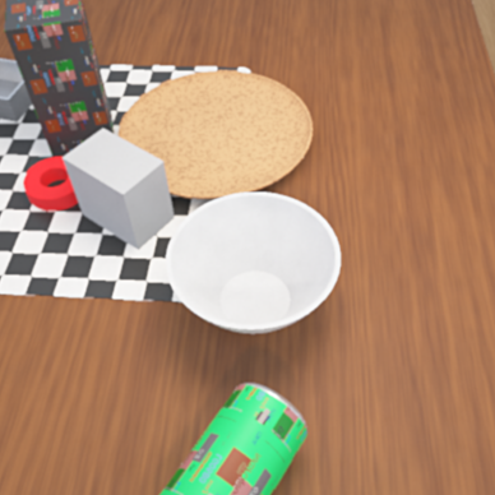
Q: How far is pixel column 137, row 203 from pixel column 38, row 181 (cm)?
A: 15.2 centimeters.
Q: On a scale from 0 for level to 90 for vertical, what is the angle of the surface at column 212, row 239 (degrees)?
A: 61°.
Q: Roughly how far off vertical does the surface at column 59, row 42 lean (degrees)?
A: 0°.
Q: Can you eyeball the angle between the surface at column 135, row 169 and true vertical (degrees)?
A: 90°.
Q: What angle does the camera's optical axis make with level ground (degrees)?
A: 51°.
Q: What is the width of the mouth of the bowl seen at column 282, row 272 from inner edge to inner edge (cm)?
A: 14.4 centimeters.
